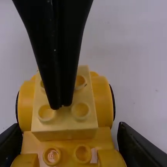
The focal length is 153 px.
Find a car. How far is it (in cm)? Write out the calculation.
Position in the image: (104, 103)
Edges: (16, 116), (114, 116)
Size in the image = 114 - 16 = 98 px
Actual size ≈ 5.5 cm
Depth = focal length × actual size / size in the image = 153 × 5.5 / 98 = 8.6 cm
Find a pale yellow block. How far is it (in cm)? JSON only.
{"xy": [63, 135], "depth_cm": 7.3}
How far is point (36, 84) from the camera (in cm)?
8.1
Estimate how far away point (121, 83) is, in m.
0.127
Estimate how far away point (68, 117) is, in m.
0.070
